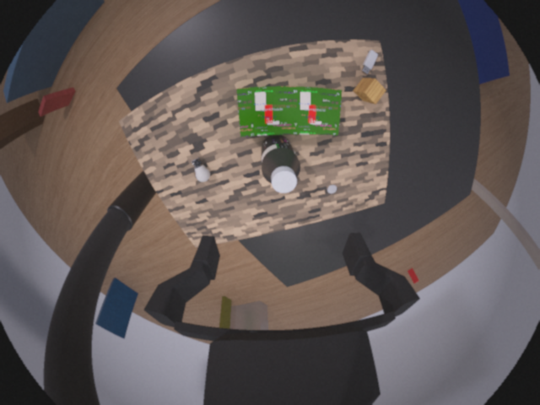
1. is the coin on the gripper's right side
yes
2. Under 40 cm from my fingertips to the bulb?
yes
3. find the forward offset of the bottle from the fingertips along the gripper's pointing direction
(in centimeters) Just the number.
11.9
